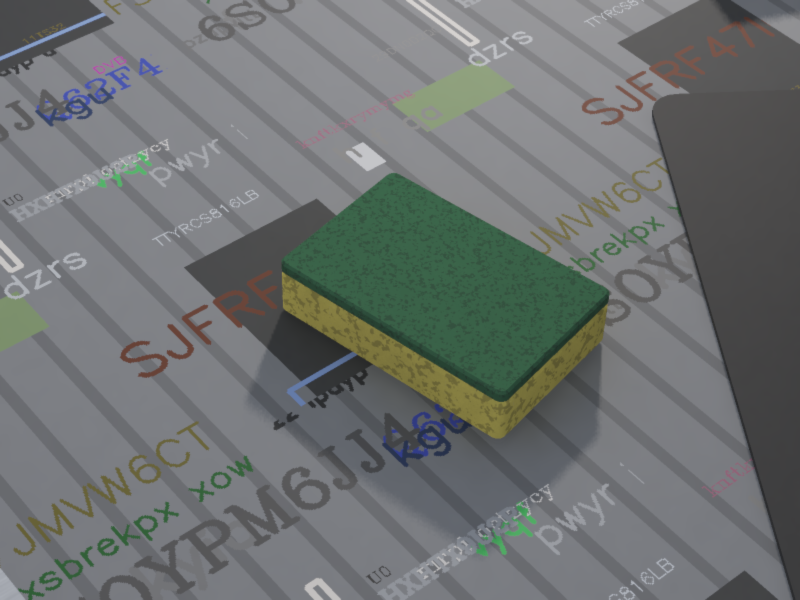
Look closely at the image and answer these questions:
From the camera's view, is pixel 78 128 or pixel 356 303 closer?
pixel 356 303

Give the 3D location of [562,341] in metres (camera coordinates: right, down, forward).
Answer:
(0.062, 0.016, 0.668)

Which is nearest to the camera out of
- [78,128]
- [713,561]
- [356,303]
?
[713,561]

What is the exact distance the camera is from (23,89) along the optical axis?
809 millimetres

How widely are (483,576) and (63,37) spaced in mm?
363

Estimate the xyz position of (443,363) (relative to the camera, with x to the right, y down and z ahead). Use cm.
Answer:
(1.6, 2.4, 65.9)

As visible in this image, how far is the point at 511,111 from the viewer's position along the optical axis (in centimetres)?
80.6

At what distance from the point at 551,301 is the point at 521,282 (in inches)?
0.59

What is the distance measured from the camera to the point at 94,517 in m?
0.637

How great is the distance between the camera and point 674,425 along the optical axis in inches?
26.55

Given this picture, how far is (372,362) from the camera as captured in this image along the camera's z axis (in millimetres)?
690

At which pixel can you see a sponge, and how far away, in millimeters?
(445, 302), 679 millimeters

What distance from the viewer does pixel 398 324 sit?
670mm

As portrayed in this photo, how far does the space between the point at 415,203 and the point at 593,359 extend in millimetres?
97

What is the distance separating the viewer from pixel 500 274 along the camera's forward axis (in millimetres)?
691

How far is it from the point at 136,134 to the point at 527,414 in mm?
233

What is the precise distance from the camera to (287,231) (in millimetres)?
746

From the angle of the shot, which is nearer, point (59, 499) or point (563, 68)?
point (59, 499)
